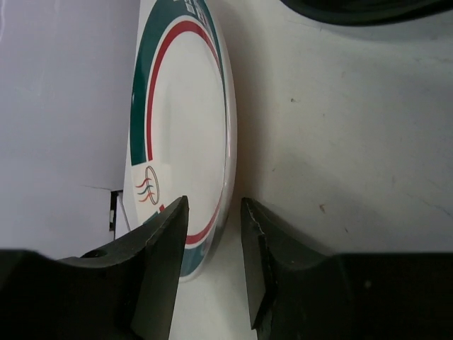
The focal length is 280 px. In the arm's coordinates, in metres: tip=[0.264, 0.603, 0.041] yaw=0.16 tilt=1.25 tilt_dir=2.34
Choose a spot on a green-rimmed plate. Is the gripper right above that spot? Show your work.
Green-rimmed plate: pixel (185, 127)
Spot straight below the gripper: (238, 203)
Offset right in the image ≈ -0.061 m
Offset up in the image ≈ 0.051 m
Image right, in the arm's axes = (cos(yaw), sin(yaw)) = (cos(0.16), sin(0.16)) = (0.987, 0.159)
Image up, in the arm's axes = (-sin(yaw), cos(yaw)) = (-0.159, 0.987)
Move = offset right * image right + offset up * image up = -0.061 * (0.987, 0.159) + 0.051 * (-0.159, 0.987) = (-0.068, 0.041) m
New position = tip + move = (0.264, 0.603) + (-0.068, 0.041) = (0.196, 0.644) m
Distance to move = sqrt((-0.068)^2 + 0.041^2) = 0.079 m
Lined up (within 0.02 m)? 0.079 >= 0.02, so no
